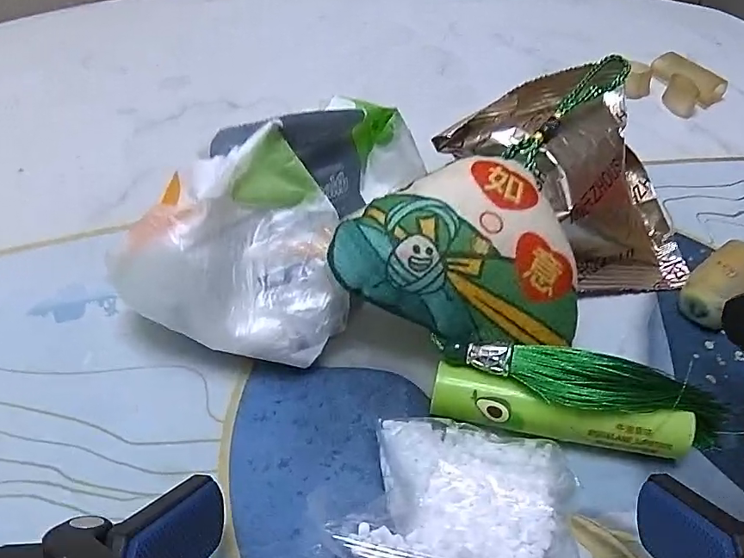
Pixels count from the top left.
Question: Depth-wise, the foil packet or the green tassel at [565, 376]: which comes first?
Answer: Closer: the green tassel

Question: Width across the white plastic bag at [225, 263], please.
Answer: Approximately 64 mm.

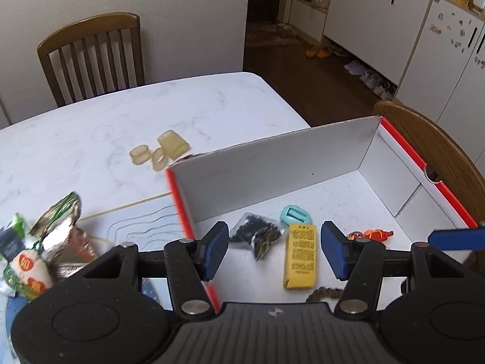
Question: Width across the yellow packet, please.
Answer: Approximately 33 mm.

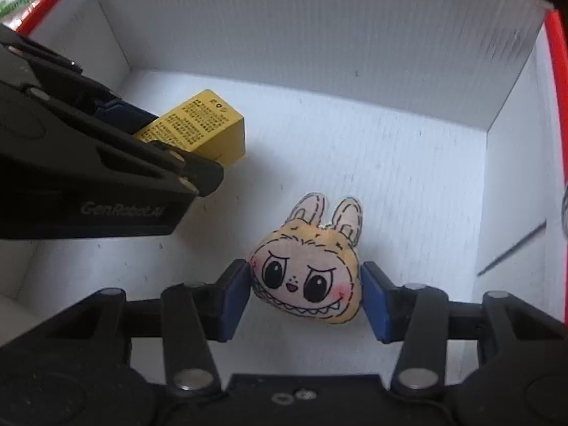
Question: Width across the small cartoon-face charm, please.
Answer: Approximately 40 mm.

